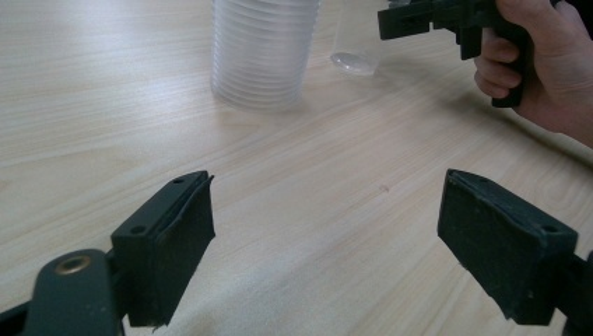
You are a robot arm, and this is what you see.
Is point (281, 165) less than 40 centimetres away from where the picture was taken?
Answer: yep
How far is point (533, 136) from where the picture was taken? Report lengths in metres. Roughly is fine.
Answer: ~0.29 metres
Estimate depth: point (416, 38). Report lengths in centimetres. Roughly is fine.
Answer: ~42 centimetres
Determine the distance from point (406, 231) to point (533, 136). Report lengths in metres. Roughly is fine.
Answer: ~0.21 metres
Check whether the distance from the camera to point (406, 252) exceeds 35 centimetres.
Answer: nope
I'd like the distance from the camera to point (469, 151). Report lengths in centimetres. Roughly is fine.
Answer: ~24 centimetres
